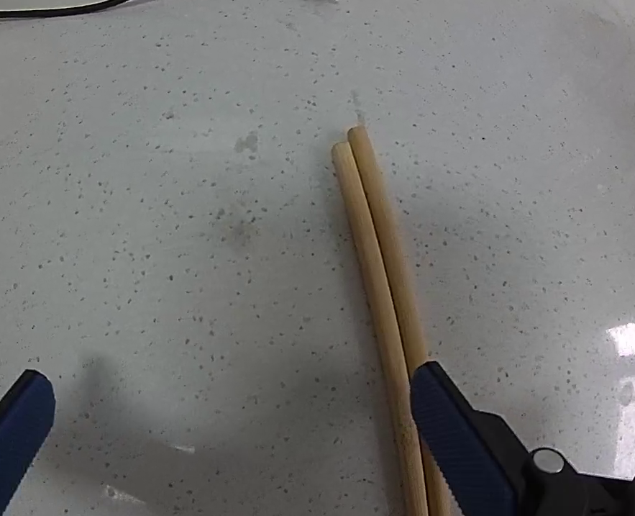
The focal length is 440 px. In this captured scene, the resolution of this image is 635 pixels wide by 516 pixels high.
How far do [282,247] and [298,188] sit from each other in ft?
0.071

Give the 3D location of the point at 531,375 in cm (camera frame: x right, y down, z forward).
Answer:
(7.6, 4.0, 13.8)

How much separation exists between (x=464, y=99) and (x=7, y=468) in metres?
0.192

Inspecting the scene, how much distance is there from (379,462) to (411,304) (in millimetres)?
50

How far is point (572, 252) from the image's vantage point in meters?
0.152

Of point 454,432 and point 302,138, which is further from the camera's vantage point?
point 302,138

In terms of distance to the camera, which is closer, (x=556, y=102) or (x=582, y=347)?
(x=582, y=347)

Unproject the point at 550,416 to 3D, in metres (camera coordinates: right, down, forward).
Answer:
(0.085, 0.055, 0.135)

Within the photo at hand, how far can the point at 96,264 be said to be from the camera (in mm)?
133

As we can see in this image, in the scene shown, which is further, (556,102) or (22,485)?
(556,102)

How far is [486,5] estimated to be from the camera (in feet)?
0.612

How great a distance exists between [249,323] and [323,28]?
0.409 ft

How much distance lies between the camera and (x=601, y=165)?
0.166m

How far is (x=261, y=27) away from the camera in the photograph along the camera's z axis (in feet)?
0.547

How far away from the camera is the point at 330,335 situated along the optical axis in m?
0.135

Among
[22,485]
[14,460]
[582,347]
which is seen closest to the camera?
[14,460]

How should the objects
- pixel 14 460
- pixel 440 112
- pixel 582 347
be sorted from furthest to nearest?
pixel 440 112 > pixel 582 347 > pixel 14 460

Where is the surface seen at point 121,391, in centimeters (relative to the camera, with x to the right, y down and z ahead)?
(-6.0, 4.2, 12.3)

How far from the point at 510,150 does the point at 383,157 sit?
55 mm

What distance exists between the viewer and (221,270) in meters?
0.137

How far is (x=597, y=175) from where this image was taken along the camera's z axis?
164 millimetres

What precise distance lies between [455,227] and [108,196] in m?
0.122

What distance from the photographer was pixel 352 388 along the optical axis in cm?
13.1
